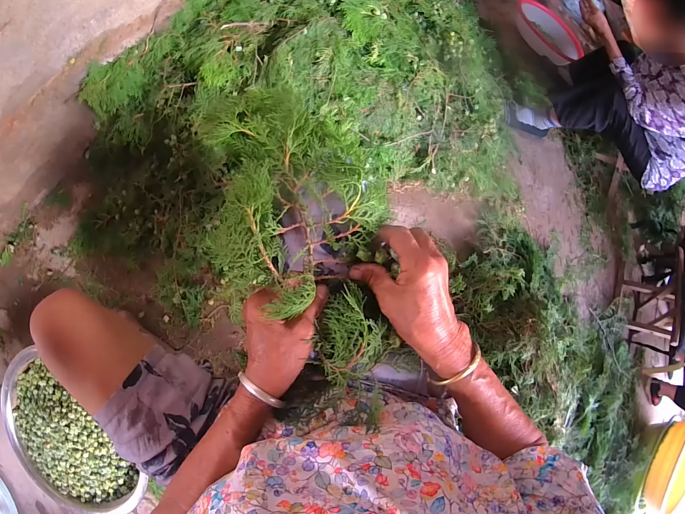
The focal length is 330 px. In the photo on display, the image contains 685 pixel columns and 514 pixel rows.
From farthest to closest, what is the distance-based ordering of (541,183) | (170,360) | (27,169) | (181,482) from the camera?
(541,183), (27,169), (170,360), (181,482)

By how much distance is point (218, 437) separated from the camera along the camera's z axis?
0.856 feet

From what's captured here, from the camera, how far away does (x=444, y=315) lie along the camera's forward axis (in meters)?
0.286

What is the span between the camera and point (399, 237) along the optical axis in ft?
0.961

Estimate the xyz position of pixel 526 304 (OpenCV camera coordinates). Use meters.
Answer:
(0.458, 0.107, 0.714)

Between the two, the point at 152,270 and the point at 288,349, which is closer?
the point at 288,349

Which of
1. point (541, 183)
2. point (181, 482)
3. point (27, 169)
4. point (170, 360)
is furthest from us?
point (541, 183)

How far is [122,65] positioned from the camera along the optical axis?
0.538m

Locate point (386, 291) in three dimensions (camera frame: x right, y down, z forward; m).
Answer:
(0.041, 0.031, 0.302)

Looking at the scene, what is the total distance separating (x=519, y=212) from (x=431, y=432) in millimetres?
808

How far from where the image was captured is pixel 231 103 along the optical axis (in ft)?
1.137

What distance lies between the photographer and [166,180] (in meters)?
0.693

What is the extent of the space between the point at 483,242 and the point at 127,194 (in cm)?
90.7

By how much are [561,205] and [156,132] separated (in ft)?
3.943

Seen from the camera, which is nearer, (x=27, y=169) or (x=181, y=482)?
(x=181, y=482)

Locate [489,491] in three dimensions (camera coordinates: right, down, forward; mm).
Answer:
(138, 198, 212)

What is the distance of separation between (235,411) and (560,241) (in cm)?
103.4

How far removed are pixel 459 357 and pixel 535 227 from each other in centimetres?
77.5

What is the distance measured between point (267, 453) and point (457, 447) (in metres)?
0.171

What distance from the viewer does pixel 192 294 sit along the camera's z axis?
0.687m

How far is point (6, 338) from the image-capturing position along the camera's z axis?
564 millimetres

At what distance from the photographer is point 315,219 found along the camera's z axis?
0.312 meters

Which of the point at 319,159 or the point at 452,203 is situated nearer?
the point at 319,159
